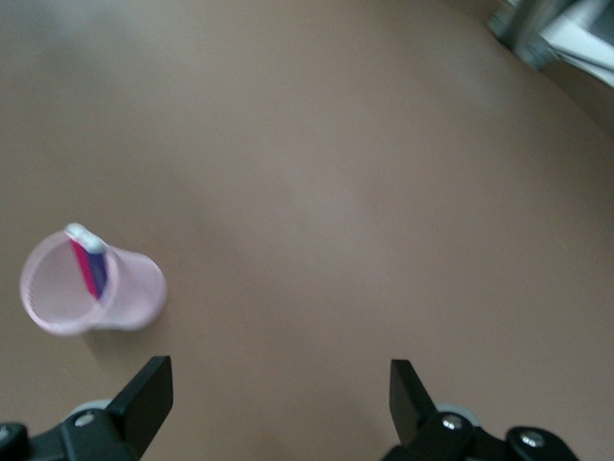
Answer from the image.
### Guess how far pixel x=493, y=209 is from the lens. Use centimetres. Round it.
It's 40 centimetres away.

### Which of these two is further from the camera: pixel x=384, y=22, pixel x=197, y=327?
Pixel x=384, y=22 lies farther out.

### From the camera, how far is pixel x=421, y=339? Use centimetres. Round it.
It's about 37 centimetres away.

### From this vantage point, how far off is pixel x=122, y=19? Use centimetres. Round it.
It's roughly 52 centimetres from the lens.

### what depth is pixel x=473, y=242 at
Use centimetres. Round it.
About 39 centimetres.

